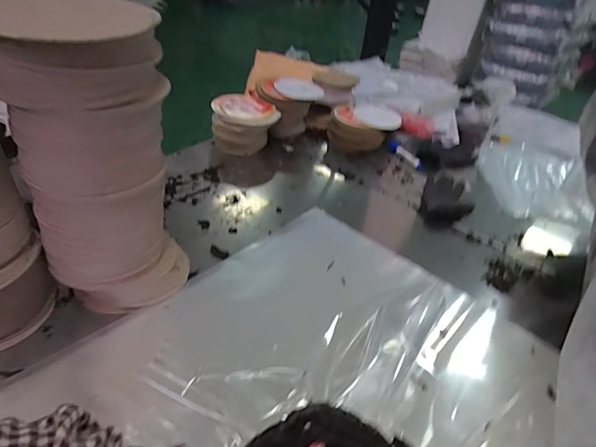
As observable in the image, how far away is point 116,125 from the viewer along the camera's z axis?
1.391ft

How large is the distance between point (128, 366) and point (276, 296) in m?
0.25

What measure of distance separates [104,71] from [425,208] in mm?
716

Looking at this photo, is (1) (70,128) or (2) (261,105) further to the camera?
(2) (261,105)

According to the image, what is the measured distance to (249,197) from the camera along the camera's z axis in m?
0.88

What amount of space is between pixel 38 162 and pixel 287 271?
40.8 centimetres

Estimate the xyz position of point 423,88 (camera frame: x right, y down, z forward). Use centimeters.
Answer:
(48.5, -52.1, 154.9)

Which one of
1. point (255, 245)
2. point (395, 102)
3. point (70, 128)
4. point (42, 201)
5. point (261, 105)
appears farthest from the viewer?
point (395, 102)

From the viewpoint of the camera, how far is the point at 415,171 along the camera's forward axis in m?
1.07

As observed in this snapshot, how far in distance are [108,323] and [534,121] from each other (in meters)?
1.50

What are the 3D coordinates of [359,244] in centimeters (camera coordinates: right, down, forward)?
(11.2, 3.8, 73.2)

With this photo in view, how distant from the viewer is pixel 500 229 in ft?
2.95

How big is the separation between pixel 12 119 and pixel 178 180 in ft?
1.57

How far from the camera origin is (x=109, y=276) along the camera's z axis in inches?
21.20

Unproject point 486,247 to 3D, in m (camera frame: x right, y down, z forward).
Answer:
(0.396, 0.051, 0.844)

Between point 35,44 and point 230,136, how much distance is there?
0.65m

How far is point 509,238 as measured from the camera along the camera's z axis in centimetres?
88.0

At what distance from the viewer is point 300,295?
0.68 m

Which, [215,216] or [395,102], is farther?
[395,102]

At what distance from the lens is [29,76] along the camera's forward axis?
384mm

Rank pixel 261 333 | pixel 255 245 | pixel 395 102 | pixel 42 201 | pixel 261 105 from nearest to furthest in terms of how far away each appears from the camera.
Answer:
pixel 42 201 < pixel 261 333 < pixel 255 245 < pixel 261 105 < pixel 395 102

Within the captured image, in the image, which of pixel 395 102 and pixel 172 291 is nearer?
pixel 172 291

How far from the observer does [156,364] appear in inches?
20.44
